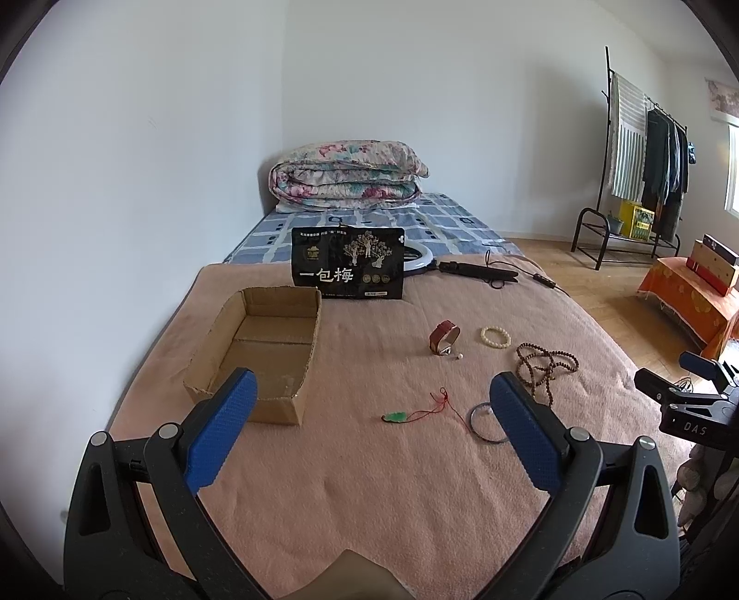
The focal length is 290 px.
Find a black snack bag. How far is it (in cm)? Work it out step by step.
Pixel: (342, 261)
Edges: (291, 260), (403, 263)
Apparent size = sqrt((403 - 291)^2 + (263 - 260)^2) = 112 px
Physical size: about 23.5 cm
Depth = focal length * physical size / apparent size = 290 * 23.5 / 112 = 60.8 cm
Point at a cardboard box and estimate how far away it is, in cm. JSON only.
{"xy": [265, 330], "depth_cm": 49.9}
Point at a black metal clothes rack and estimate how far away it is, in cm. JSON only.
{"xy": [606, 228], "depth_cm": 140.3}
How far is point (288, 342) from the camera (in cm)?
47.2
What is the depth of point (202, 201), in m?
0.68
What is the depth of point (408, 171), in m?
1.22
